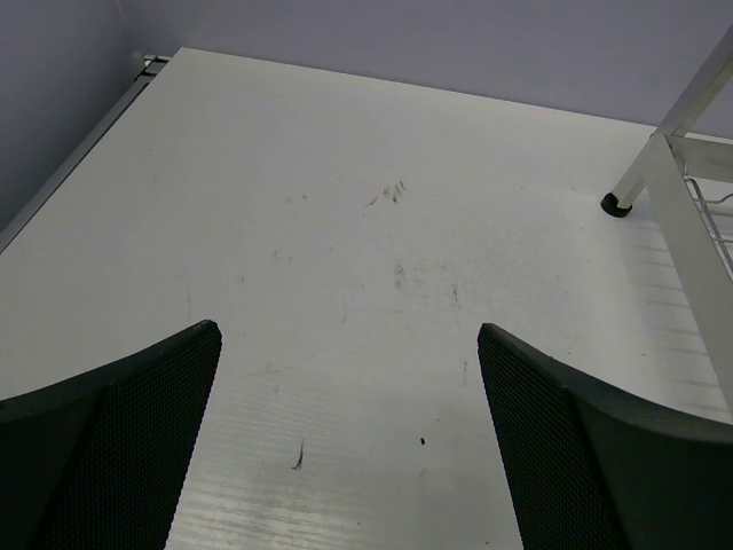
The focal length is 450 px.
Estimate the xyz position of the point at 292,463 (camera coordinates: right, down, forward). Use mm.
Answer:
(-36, 94, 226)

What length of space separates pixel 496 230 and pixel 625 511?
0.289m

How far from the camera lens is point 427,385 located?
0.845ft

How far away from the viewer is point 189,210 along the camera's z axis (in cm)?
32.8

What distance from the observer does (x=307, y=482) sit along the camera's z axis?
0.220 metres

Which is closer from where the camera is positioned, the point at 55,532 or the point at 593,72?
the point at 55,532

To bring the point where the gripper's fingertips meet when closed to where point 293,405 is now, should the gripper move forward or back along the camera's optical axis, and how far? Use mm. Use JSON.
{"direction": "forward", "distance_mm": 95}

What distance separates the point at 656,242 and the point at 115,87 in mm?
517

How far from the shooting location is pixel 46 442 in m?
0.069

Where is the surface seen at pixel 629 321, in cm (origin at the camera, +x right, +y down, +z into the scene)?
(17.7, 2.9, 29.8)

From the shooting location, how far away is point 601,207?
368mm

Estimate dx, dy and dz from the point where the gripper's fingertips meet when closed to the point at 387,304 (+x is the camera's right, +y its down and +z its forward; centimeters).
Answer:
(2.1, -0.1, 14.1)

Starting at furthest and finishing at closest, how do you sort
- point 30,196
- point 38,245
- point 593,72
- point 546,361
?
1. point 593,72
2. point 30,196
3. point 38,245
4. point 546,361

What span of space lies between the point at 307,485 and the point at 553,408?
0.163m

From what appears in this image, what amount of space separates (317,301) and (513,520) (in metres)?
0.162

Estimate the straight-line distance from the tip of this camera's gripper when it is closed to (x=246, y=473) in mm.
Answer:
119

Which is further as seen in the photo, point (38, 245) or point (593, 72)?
point (593, 72)

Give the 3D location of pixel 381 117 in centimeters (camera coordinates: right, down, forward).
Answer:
(1.6, -15.1, 42.1)

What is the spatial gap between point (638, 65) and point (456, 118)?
179mm

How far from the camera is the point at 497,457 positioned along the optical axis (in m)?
0.235

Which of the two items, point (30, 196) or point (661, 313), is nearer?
point (661, 313)

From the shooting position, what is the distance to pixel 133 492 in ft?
0.314

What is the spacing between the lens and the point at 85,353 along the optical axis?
253mm

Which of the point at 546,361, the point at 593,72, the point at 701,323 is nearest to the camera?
the point at 546,361

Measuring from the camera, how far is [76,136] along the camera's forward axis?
39.1 centimetres

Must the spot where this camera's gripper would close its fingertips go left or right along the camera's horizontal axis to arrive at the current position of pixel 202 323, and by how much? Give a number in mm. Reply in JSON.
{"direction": "left", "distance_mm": 45}

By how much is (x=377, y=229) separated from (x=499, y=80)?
0.793 ft
